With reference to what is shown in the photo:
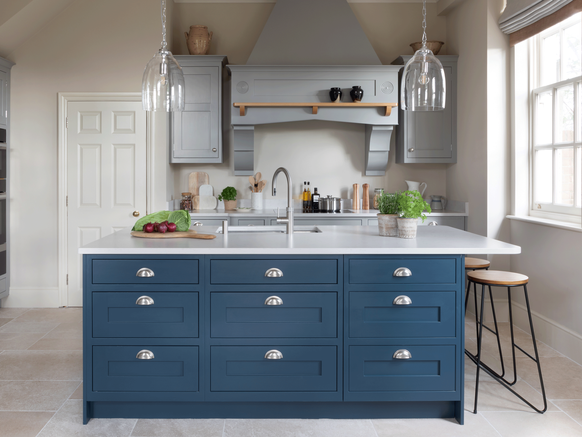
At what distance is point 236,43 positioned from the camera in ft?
16.5

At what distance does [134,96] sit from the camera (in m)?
4.54

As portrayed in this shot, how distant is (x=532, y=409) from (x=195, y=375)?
5.92 ft

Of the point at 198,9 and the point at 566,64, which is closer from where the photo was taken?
the point at 566,64

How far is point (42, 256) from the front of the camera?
4575mm

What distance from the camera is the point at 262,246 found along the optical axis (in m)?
2.44

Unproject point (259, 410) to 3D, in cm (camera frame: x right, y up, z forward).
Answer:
(-17, -99, 249)

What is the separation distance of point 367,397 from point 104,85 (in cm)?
372

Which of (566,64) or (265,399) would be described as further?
(566,64)

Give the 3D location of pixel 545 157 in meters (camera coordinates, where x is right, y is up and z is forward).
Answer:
(2.02, 0.49, 3.97)

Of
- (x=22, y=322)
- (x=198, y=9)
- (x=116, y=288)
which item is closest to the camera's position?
(x=116, y=288)

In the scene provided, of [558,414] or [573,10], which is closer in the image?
[558,414]

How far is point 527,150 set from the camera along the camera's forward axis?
13.6 ft

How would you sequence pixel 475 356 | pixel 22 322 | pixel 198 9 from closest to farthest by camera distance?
pixel 475 356, pixel 22 322, pixel 198 9

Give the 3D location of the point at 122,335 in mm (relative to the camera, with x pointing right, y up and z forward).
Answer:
(-846, -586, 2368)

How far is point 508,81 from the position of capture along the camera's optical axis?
423cm

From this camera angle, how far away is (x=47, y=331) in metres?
3.81

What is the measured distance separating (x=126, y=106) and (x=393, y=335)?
3412mm

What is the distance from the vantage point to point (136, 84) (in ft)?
14.8

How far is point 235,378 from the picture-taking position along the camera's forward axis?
7.94ft

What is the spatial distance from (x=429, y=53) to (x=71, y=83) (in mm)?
3625

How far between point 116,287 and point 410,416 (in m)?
1.65

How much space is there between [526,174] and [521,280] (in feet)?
5.78
